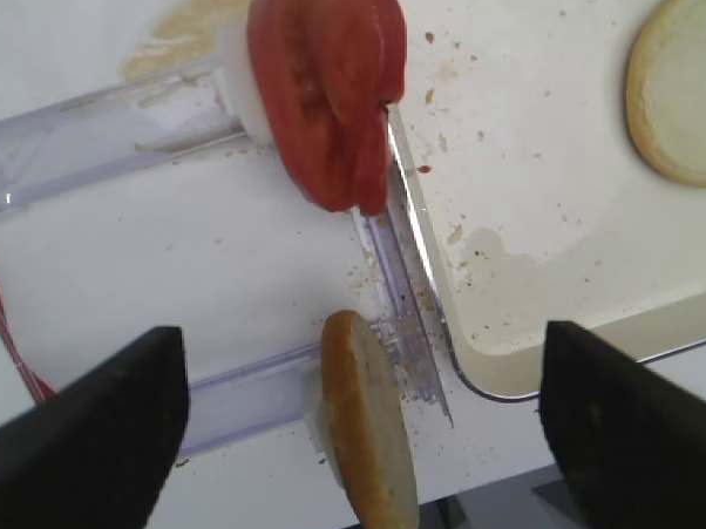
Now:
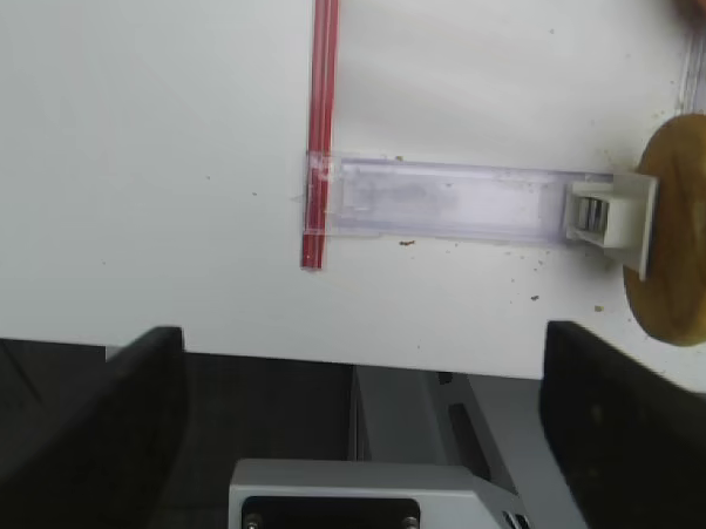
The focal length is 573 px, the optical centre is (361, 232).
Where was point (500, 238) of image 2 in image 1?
[264, 427]
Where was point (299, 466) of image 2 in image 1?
out of view
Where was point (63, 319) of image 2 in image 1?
out of view
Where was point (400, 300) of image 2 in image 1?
[203, 510]
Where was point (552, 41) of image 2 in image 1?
[223, 250]
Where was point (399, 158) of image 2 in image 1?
hidden
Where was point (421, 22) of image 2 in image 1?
[92, 283]
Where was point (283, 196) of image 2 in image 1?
hidden
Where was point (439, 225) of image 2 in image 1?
[203, 439]
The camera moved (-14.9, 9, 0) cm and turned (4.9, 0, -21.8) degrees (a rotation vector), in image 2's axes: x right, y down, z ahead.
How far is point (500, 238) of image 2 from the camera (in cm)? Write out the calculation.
In image 1: (264, 427)
Lens distortion: small
Corrected for the turn = (264, 427) rotated by (-4.9, 0, 21.8) degrees = (184, 430)
Shift in x = 184 - 500 = -316 px
Pixels from centre = 184 - 361 = -177 px
Depth = (focal length × move right - pixels from centre × move ahead) / shift = (573 × (-14.9) - (-177) × 0) / (-316) = (-8537.7 - 0) / (-316) = -8537.7 / (-316) = 27.0 cm
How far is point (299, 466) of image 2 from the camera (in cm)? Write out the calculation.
In image 1: out of view, so can't triangulate
Depth ≈ 28.3 cm
